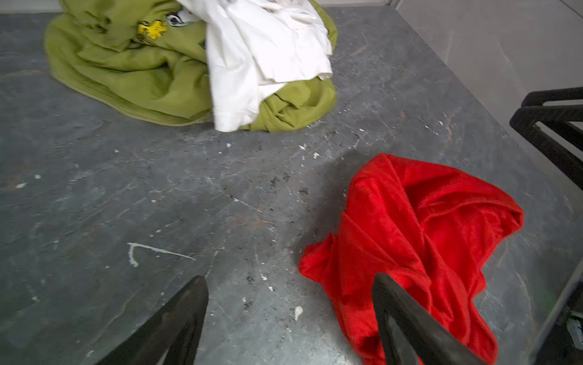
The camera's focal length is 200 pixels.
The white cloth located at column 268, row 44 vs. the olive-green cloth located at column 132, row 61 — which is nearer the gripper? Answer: white cloth
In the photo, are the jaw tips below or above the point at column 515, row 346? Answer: above
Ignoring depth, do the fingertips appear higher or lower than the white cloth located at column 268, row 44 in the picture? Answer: lower
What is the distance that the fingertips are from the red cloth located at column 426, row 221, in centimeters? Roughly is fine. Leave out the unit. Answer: 18
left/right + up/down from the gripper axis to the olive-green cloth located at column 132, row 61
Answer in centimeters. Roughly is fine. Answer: left: 21, then up: 9
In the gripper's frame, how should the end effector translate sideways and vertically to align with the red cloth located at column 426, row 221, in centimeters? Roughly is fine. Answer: right: 14, then down: 5
